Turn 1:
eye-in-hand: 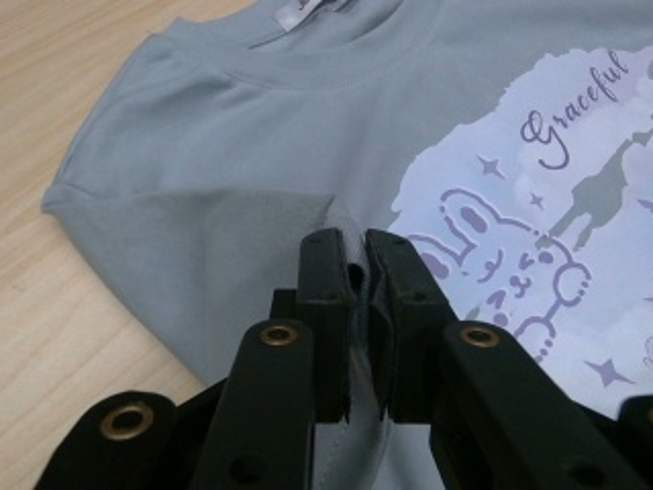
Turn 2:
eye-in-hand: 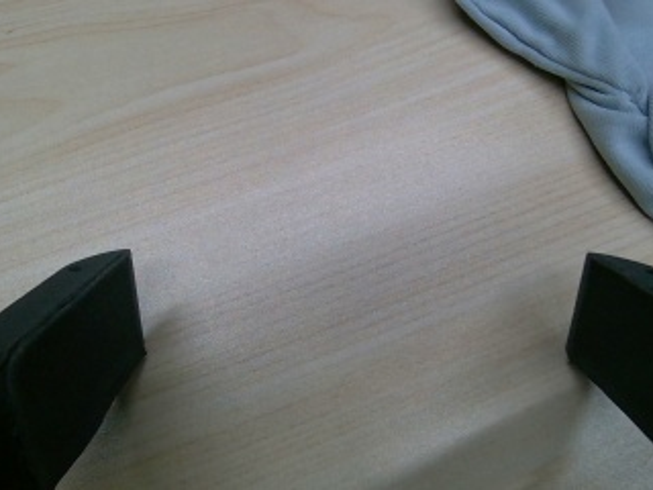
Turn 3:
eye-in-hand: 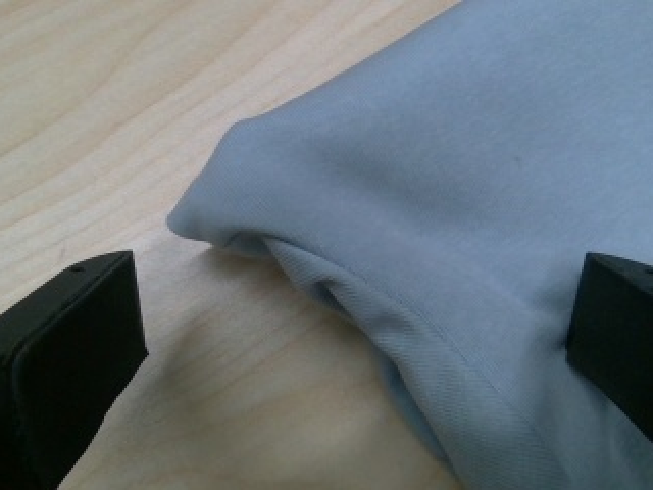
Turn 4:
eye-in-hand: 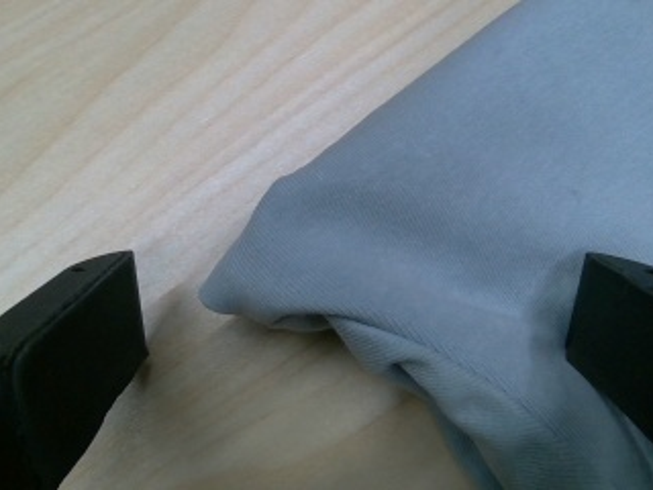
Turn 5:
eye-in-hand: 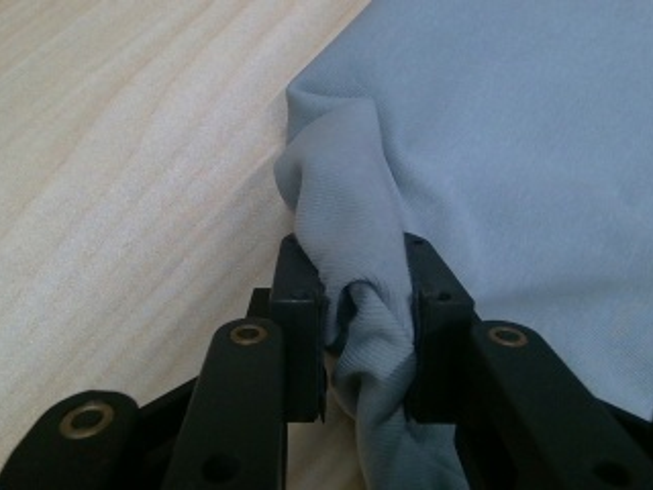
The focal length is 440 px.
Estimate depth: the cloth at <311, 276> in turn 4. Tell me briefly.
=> Looks like 8.4 centimetres.
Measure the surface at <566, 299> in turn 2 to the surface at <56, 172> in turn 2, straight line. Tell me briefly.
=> 13.1 centimetres
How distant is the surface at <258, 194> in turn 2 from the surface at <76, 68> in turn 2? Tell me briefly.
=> Around 7.4 centimetres.
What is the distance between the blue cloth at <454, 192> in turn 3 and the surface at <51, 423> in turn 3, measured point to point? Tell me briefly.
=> Straight line: 8.4 centimetres.
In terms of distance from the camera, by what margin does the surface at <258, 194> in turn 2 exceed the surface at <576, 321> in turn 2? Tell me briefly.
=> 2.7 centimetres farther.
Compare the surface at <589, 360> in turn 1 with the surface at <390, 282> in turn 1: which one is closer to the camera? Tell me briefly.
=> Closer: the surface at <390, 282> in turn 1
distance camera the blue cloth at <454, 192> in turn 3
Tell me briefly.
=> Looks like 9.7 centimetres.
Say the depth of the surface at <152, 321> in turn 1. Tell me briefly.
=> Roughly 17.5 centimetres from the viewpoint.
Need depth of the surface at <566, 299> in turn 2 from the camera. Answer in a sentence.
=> That's 10.2 centimetres.
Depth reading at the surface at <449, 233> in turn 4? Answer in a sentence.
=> I'd estimate 9.1 centimetres.
